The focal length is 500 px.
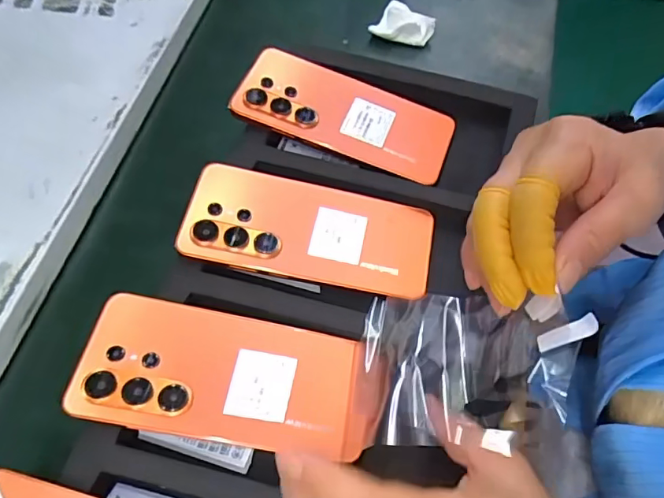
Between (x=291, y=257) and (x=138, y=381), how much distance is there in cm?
12.0

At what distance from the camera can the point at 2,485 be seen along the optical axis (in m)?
0.28

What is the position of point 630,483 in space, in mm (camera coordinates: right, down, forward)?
(143, 112, 208)

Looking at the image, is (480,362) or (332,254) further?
(332,254)

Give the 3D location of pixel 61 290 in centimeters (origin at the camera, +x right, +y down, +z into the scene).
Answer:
(-18.0, 3.1, 37.6)

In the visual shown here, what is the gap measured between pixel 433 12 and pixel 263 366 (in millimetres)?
394

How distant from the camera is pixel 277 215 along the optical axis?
368 millimetres

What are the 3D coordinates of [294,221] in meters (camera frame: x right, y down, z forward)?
(-0.023, -0.017, 0.367)

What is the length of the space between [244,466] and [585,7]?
0.95 meters

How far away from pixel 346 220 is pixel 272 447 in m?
0.17

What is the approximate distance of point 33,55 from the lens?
0.49m

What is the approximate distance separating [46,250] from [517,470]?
34.2 centimetres

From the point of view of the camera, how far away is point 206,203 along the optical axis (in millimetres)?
369

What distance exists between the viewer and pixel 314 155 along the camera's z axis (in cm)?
40.8

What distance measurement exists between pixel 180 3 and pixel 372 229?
1.002 feet

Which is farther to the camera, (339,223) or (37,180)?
(37,180)

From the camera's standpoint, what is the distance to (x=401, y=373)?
10.70 inches

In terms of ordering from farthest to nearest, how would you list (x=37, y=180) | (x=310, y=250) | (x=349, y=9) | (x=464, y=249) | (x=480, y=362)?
(x=349, y=9) → (x=37, y=180) → (x=310, y=250) → (x=464, y=249) → (x=480, y=362)

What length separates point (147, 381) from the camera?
0.30 metres

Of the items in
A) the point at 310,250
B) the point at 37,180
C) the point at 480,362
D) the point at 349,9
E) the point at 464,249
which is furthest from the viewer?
the point at 349,9

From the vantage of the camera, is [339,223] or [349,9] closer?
[339,223]

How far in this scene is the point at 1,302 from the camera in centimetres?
36.6

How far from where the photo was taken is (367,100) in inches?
16.91
